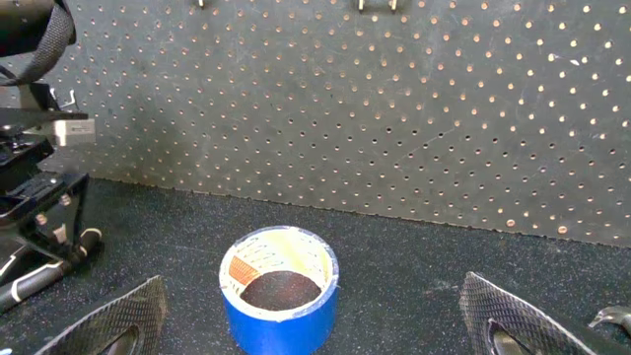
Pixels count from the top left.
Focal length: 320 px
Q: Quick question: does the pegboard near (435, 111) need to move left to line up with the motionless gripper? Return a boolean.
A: True
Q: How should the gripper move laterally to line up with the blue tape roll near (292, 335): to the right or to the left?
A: Left.
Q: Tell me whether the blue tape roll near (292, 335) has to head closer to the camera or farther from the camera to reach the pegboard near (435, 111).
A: Farther.
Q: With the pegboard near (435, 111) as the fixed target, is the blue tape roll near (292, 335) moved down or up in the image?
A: Up.
